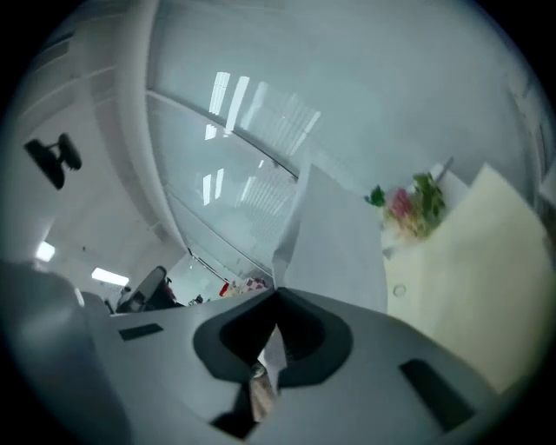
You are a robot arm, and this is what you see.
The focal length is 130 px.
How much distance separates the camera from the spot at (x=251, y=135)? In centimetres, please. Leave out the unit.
51.5

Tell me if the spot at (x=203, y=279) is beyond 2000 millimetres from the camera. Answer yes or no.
yes

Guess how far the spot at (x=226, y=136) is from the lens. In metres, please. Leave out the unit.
0.555

